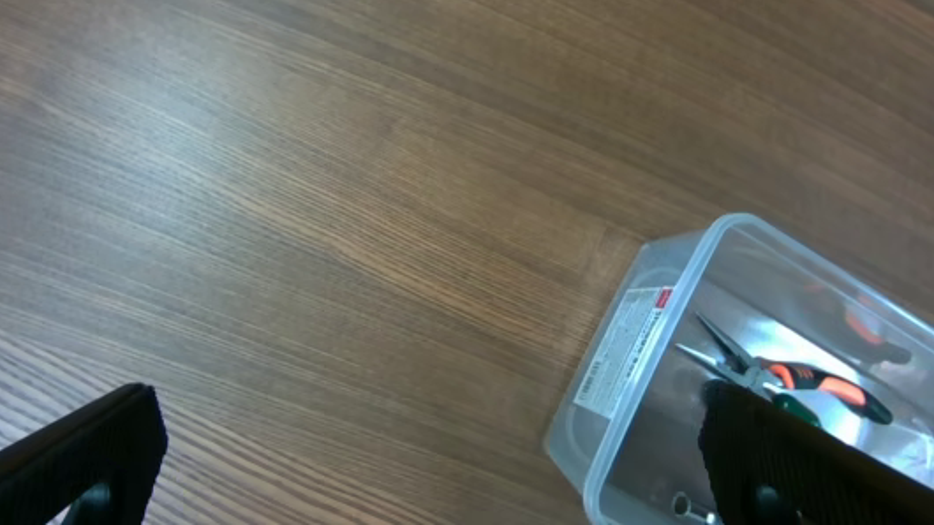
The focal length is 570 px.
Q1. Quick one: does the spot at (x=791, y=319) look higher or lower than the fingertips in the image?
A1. In the image, the spot at (x=791, y=319) appears higher than the fingertips.

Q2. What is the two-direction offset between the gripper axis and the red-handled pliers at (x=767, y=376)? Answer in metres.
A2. You'd move 0.232 m to the right and 0.210 m down.

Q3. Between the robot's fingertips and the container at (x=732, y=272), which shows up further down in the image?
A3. In the image, the robot's fingertips appear further down.

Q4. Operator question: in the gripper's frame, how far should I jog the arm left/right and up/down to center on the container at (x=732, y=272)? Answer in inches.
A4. The sideways and vertical offset from the gripper's axis to the container at (x=732, y=272) is 8.3 in to the right and 5.8 in down.

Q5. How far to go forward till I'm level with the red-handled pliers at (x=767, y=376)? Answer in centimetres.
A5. Around 23.9 cm to go.

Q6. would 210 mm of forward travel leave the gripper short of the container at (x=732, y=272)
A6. yes

